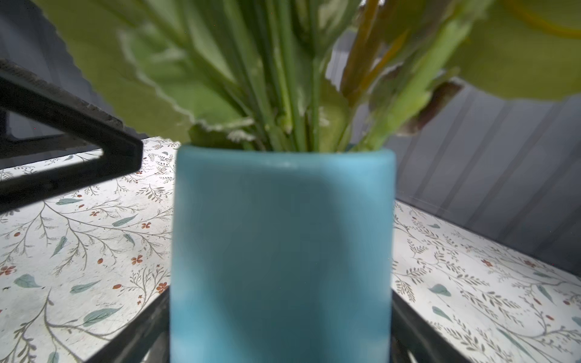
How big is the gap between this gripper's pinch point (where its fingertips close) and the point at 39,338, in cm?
26.0

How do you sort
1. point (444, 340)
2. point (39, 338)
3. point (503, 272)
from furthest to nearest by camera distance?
point (503, 272)
point (39, 338)
point (444, 340)

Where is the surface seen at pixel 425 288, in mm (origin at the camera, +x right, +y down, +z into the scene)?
(212, 152, 295)

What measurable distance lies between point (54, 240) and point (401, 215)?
59.2 centimetres

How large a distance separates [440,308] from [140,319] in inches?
13.93

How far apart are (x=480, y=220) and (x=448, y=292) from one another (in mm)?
255

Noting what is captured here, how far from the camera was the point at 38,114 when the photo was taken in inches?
2.79

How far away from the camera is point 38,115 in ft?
0.233

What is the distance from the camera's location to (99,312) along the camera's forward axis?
0.214 m

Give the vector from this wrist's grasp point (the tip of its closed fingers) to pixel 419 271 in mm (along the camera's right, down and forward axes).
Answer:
(221, 89, 225)

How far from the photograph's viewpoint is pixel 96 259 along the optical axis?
26.2 centimetres

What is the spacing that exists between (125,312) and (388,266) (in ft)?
0.899

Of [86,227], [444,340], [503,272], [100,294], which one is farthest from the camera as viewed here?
[503,272]

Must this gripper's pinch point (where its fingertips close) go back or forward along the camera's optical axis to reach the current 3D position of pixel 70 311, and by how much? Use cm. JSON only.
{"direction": "forward", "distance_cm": 11.7}

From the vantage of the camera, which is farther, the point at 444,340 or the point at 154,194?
the point at 154,194

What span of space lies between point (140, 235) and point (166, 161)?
22.8 cm

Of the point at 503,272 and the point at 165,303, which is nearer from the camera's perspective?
the point at 165,303

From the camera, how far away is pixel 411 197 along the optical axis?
0.507 metres

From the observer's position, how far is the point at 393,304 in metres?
0.080

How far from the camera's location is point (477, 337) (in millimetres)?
248

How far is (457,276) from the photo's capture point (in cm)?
32.1

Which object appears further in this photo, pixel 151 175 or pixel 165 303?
pixel 151 175

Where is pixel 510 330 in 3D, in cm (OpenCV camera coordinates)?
(29.7, 18.5, 26.2)

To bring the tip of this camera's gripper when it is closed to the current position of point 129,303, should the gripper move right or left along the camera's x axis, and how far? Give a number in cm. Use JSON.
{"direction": "left", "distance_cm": 16.6}

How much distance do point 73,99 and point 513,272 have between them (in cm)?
57.8

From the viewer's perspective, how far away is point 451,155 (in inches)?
17.17

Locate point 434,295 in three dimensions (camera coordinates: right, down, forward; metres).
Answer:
(0.220, 0.158, 0.288)
